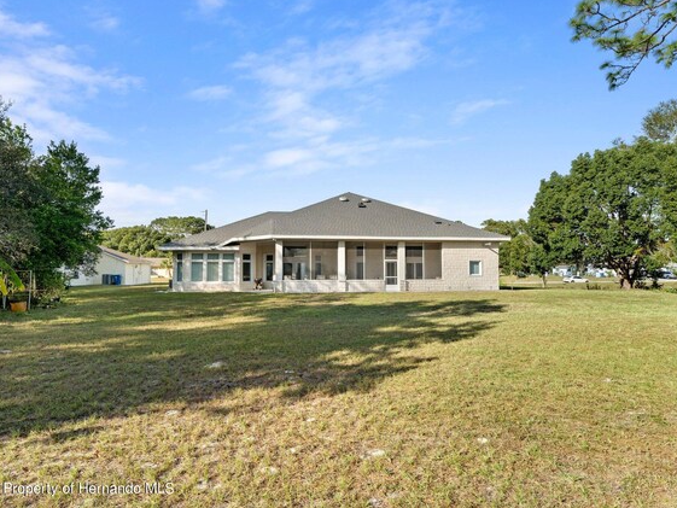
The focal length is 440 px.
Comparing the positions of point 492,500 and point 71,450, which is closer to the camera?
point 492,500

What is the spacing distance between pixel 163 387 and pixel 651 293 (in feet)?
88.9

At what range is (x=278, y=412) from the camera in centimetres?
491

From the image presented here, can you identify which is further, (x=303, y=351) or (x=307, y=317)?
(x=307, y=317)

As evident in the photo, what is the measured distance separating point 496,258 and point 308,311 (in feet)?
60.5

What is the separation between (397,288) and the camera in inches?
1122

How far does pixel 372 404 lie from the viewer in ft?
16.9

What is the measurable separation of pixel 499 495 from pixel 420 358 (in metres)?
4.60

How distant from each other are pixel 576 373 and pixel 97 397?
6.67 m

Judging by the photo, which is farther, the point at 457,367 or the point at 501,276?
the point at 501,276

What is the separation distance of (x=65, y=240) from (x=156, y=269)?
6033cm

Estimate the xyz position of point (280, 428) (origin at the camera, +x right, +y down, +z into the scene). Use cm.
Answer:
(-58, 177, 441)

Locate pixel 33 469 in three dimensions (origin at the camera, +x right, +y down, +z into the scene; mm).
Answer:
(-2452, 1736, 3519)

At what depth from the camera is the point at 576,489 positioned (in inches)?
126

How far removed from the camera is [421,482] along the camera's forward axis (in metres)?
3.30

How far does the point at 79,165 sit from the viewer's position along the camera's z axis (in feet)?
88.1

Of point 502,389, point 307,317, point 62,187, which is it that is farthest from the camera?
point 62,187

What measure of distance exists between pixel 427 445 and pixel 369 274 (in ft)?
82.1

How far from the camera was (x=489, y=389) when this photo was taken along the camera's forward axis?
5749mm

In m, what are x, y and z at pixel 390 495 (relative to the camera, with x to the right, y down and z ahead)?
(0.37, 1.73, 3.13)

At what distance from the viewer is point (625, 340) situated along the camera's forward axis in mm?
9404

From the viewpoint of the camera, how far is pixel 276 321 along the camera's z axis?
43.1ft

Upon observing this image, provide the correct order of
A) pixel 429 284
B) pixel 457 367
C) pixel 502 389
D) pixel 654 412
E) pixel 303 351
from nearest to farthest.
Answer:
pixel 654 412
pixel 502 389
pixel 457 367
pixel 303 351
pixel 429 284
